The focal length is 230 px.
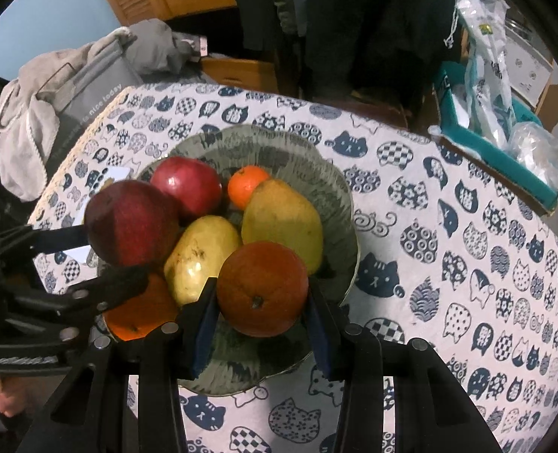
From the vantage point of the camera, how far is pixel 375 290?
166 millimetres

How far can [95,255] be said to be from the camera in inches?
9.26

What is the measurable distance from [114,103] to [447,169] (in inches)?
23.34

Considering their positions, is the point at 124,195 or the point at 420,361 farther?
the point at 124,195

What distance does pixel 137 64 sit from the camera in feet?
1.542

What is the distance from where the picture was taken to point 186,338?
69 millimetres

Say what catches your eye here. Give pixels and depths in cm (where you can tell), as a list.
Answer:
- small tangerine (246, 185): 19.8 cm
- green patterned glass plate (340, 195)
- table (459, 247): 18.0 cm
- red apple (185, 187): 18.1 cm
- teal tray (496, 146)

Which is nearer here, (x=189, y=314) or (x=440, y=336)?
(x=189, y=314)

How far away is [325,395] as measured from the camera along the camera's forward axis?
0.137m

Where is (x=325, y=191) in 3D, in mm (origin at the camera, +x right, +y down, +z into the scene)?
(45, -34, 221)

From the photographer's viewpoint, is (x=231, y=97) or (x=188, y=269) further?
(x=231, y=97)

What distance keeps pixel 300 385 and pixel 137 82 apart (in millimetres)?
636

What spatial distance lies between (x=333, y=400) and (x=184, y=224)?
0.628 ft

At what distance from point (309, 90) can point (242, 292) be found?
73.6cm

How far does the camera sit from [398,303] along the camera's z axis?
160 millimetres

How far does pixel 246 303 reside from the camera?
3.61 inches

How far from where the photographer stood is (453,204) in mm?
193

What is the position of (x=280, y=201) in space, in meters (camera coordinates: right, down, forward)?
(0.001, -0.017, 0.160)
